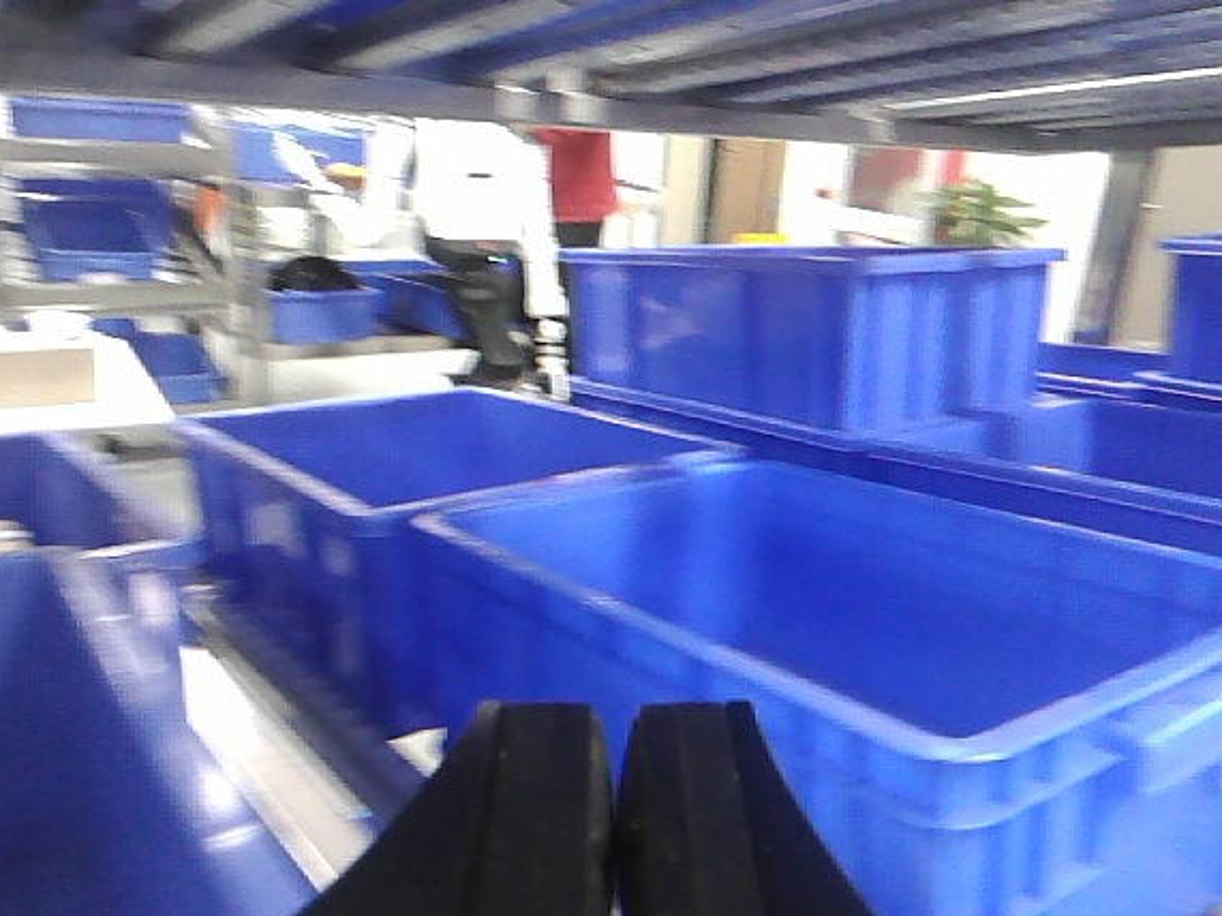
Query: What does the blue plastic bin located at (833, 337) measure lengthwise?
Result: about 0.494 m
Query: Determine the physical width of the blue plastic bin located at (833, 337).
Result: about 0.154 m
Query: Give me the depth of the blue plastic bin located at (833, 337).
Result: about 0.913 m
